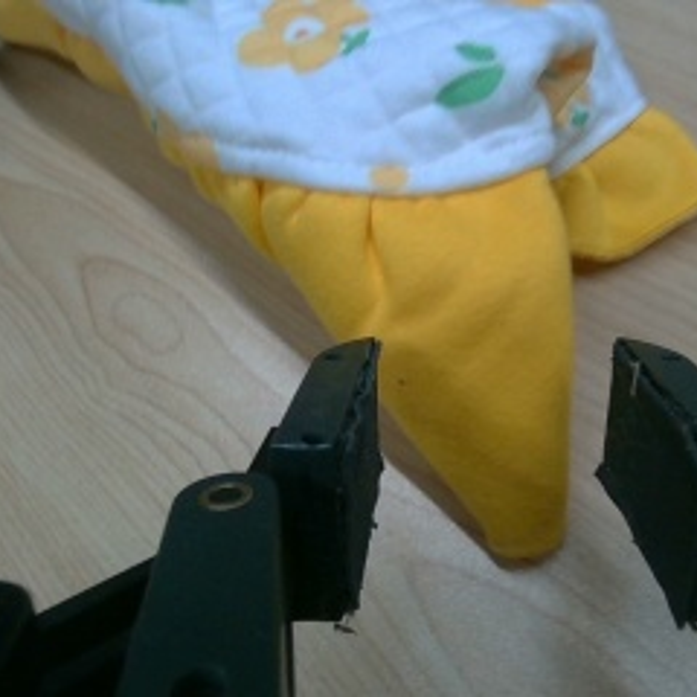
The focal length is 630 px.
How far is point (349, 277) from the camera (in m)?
0.127
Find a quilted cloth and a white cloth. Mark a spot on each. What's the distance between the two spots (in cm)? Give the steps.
Quilted cloth: pixel (425, 143), depth ~ 13.2 cm
White cloth: pixel (344, 94), depth ~ 13.7 cm
Offset across the image ~ 2.2 cm
Depth offset = 13.7 - 13.2 = 0.5 cm
Straight-line distance = sqrt(offset across the image**2 + depth offset**2) = sqrt(2.2**2 + 0.5**2) = 2.3 cm
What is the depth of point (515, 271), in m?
0.119
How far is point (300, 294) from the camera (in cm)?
16.6
